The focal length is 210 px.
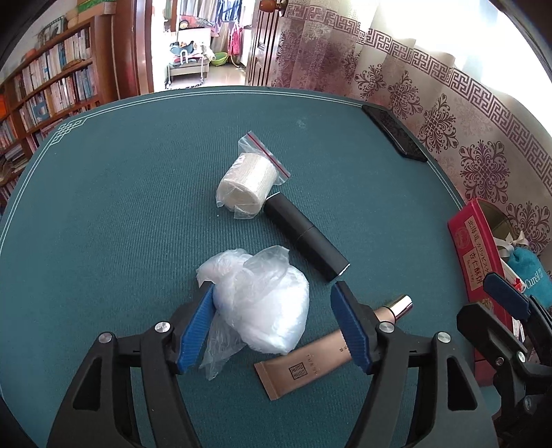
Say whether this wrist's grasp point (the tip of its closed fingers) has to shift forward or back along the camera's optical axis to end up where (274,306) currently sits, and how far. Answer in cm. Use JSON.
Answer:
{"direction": "back", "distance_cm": 3.4}

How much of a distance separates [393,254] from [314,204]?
0.298 feet

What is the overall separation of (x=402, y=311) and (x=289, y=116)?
284 millimetres

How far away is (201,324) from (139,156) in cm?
20.3

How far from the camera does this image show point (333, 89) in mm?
461

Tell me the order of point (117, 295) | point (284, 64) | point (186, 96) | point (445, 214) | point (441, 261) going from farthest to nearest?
point (284, 64) > point (186, 96) > point (445, 214) > point (441, 261) > point (117, 295)

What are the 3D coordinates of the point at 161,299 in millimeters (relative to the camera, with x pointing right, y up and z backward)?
(-77, -48, -127)

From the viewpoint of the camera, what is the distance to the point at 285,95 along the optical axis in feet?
1.06

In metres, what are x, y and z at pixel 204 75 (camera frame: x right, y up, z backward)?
(-1.035, 2.360, -2.473)

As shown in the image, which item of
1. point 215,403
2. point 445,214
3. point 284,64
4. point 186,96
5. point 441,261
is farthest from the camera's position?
point 284,64

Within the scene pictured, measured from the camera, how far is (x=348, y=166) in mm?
238

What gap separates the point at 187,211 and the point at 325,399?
7.08 inches

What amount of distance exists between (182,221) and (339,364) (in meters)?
0.16

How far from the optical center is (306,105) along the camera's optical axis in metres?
0.31

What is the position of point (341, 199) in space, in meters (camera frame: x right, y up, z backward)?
(0.069, 0.031, -0.204)

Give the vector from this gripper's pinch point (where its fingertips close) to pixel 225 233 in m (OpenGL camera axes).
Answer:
(-0.037, 0.032, -0.032)

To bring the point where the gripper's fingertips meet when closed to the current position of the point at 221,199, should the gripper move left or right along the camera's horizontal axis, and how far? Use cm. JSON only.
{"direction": "left", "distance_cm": 3.6}

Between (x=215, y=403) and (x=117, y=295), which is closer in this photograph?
(x=215, y=403)

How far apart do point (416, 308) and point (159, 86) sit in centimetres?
309.1

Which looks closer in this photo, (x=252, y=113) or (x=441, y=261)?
(x=441, y=261)

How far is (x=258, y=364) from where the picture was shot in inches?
4.47

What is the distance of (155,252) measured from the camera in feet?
0.47

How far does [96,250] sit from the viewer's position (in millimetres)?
133

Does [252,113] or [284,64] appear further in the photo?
[284,64]

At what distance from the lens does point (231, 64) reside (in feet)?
10.09

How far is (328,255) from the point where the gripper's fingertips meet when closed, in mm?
47

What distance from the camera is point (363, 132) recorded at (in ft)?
0.98
